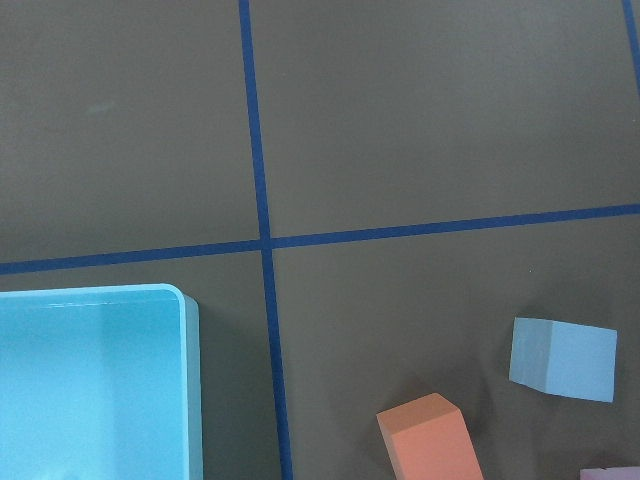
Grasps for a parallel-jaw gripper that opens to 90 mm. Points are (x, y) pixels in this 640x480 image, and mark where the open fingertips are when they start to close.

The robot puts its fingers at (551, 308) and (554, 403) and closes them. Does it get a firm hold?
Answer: Yes

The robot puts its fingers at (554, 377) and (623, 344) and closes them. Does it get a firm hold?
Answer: No

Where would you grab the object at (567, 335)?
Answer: [[555, 400], [565, 313]]

